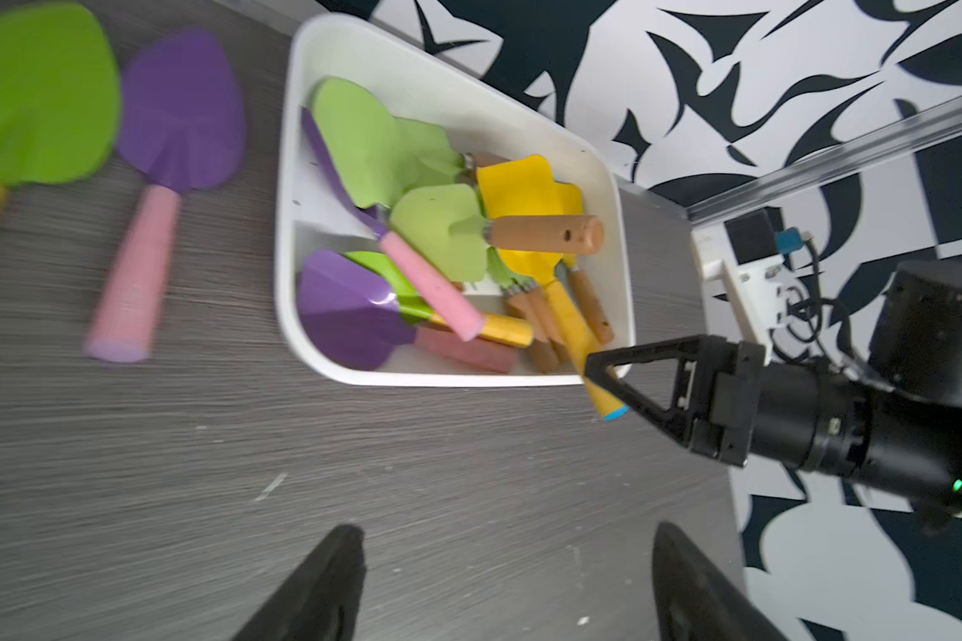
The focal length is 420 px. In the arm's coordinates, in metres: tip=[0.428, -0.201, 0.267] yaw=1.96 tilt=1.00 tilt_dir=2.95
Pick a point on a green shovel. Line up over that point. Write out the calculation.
Green shovel: pixel (20, 91)
Where the gripper would land: (254, 491)
Gap right in the picture ≈ -0.150 m
Gap up in the picture ≈ 0.202 m
Picture right, in the arm's axes = (cos(yaw), sin(yaw)) = (cos(1.96), sin(1.96)) = (-0.379, 0.925)
Picture up, in the arm's axes = (-sin(yaw), cos(yaw)) = (-0.925, -0.379)
Move = gap right · picture right + gap up · picture up = -0.150 · (-0.379, 0.925) + 0.202 · (-0.925, -0.379) = (-0.130, -0.215) m
New position = tip + move = (0.428, -0.201) + (-0.130, -0.215) = (0.298, -0.416) m
Length of the move = √((-0.130)² + (-0.215)²) = 0.251 m
Lined up already (within 0.02 m)? 0.251 ≥ 0.02, so no
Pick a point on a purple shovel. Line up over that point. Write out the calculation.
Purple shovel: pixel (181, 104)
Where the gripper would land: (254, 491)
Gap right in the picture ≈ -0.083 m
Gap up in the picture ≈ 0.231 m
Picture right, in the arm's axes = (cos(yaw), sin(yaw)) = (cos(1.96), sin(1.96)) = (-0.379, 0.925)
Picture up, in the arm's axes = (-sin(yaw), cos(yaw)) = (-0.925, -0.379)
Move = gap right · picture right + gap up · picture up = -0.083 · (-0.379, 0.925) + 0.231 · (-0.925, -0.379) = (-0.182, -0.164) m
New position = tip + move = (0.428, -0.201) + (-0.182, -0.164) = (0.246, -0.365) m
Length of the move = √((-0.182)² + (-0.164)²) = 0.245 m
Lined up already (within 0.02 m)? 0.245 ≥ 0.02, so no
